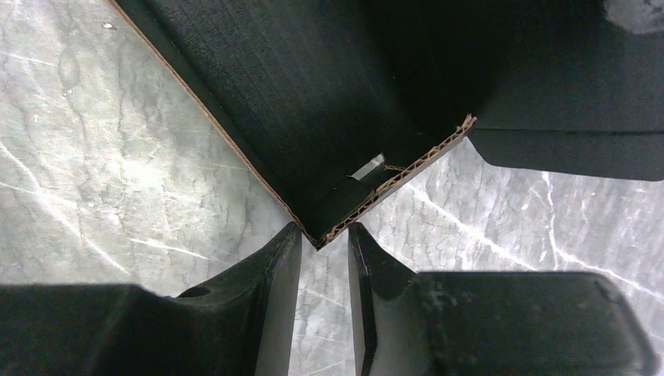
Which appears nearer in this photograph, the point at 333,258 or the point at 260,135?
the point at 260,135

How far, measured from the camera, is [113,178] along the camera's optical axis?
0.414ft

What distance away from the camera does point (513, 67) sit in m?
0.11

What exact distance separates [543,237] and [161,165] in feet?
0.83

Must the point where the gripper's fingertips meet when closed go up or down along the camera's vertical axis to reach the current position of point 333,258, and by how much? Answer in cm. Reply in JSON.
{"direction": "down", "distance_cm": 1.9}

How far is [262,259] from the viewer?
3.83 inches

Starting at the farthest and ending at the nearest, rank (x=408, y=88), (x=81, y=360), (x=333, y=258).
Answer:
1. (x=333, y=258)
2. (x=408, y=88)
3. (x=81, y=360)

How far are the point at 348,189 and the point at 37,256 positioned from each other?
12.1 centimetres

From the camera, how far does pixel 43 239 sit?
123 millimetres

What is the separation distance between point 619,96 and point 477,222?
0.413 feet

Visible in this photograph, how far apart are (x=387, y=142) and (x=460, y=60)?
0.05 meters

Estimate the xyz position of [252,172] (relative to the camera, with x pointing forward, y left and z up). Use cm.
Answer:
(14.5, 3.6, 0.6)

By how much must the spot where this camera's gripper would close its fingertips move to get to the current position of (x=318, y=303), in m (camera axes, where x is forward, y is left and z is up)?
(0.033, 0.005, -0.044)

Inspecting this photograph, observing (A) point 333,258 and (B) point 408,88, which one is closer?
(B) point 408,88

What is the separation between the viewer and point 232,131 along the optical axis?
13.5cm

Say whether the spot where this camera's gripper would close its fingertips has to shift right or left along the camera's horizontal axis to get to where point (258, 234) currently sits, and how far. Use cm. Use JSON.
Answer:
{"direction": "left", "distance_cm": 3.1}

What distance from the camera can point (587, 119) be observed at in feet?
0.36

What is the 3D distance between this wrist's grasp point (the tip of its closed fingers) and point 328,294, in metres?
0.05

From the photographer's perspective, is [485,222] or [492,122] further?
[485,222]

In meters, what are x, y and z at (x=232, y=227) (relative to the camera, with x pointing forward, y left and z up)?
(0.151, 0.047, -0.018)

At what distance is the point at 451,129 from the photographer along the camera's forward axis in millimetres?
143

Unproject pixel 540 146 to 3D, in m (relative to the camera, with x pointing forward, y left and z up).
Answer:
(0.130, -0.078, 0.015)

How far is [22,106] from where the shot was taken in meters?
0.11

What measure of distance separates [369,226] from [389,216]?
0.01 m

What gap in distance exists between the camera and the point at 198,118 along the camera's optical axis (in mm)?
132

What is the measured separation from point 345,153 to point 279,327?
84 millimetres

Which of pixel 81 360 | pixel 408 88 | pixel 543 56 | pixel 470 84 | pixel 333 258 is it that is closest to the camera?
pixel 81 360
